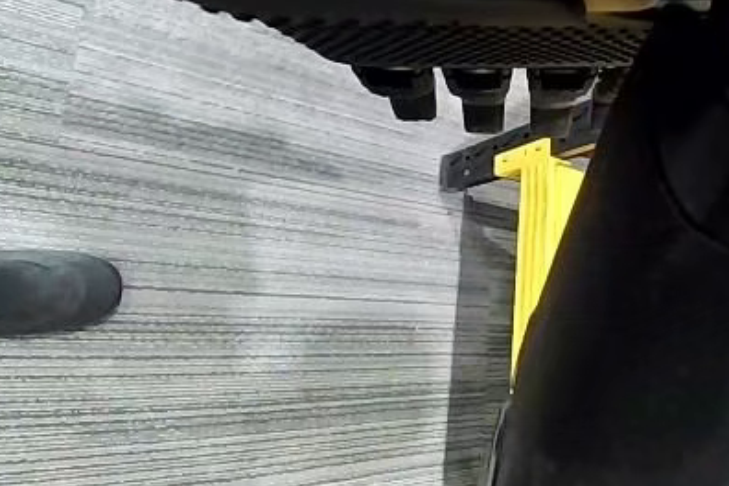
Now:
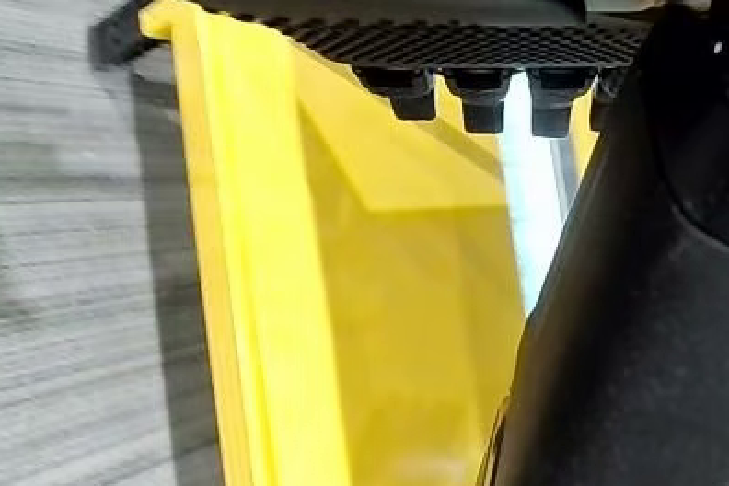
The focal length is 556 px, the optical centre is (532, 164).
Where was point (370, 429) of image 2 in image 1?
out of view
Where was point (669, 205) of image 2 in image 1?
on the gripper
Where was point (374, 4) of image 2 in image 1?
on the gripper
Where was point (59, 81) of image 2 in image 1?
[417, 200]
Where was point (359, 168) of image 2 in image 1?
hidden
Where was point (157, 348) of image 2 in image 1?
[440, 446]
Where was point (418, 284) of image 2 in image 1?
hidden
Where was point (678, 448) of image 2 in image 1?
on the gripper
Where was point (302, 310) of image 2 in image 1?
hidden
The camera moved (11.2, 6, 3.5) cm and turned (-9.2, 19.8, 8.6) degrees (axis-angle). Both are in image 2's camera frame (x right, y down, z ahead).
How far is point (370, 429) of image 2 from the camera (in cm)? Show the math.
Same point in image 1: out of view, so can't triangulate
Depth by eye ~ 56.3 cm
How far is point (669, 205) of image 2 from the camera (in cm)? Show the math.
Same point in image 1: it moves with the camera, so can't triangulate
Depth by eye ~ 6.2 cm
